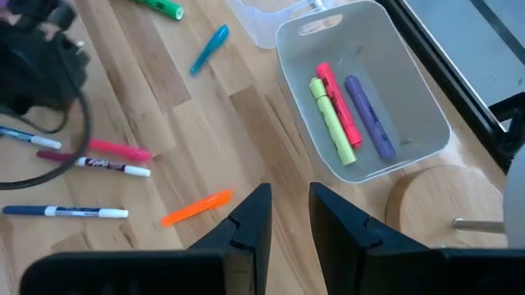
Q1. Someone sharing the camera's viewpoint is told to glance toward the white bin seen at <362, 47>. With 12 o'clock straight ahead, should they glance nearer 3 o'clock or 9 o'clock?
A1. 3 o'clock

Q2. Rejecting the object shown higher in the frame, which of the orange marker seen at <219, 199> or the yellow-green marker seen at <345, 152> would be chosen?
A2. the orange marker

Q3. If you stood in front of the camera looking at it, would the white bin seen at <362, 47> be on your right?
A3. no

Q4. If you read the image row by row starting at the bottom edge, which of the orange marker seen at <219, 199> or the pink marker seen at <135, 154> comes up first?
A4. the orange marker

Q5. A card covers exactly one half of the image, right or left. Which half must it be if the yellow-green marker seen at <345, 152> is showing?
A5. left

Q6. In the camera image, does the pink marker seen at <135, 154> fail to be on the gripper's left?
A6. no

